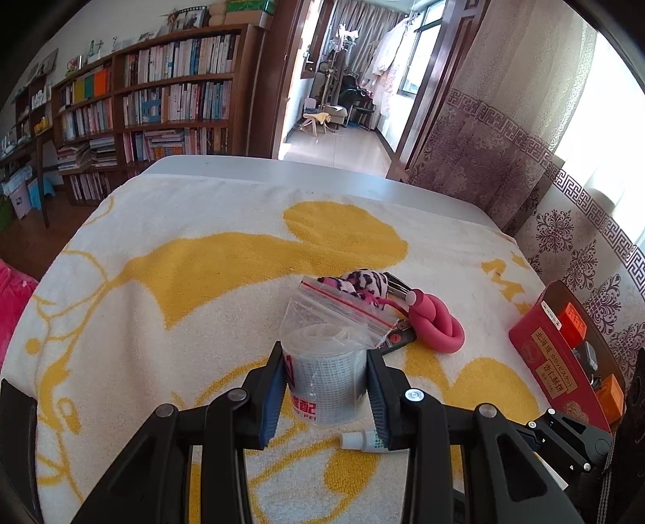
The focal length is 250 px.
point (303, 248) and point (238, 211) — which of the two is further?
point (238, 211)

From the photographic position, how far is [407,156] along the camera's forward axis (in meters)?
1.15

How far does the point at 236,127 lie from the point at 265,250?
3.570 ft

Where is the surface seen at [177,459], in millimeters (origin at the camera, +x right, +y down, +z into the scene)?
(-44, 52, 50)

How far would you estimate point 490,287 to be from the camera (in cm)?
29.6

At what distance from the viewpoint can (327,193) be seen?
37.2 centimetres

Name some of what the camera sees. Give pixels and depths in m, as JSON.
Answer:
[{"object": "bagged roll", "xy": [325, 387], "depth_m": 0.092}]

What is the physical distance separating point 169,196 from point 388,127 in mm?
3865

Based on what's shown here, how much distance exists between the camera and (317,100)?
290.2 centimetres

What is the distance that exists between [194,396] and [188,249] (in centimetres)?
15.2

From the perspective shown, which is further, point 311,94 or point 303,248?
point 311,94

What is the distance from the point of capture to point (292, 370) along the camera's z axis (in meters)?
0.10

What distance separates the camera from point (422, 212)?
1.324 ft

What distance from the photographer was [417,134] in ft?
3.39

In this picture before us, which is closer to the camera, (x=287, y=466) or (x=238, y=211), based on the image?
(x=287, y=466)

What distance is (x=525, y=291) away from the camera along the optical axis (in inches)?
12.39

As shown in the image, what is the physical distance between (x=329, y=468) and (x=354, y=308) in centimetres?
10.7

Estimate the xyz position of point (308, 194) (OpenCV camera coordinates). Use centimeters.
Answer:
(-2.6, -13.3, 35.4)
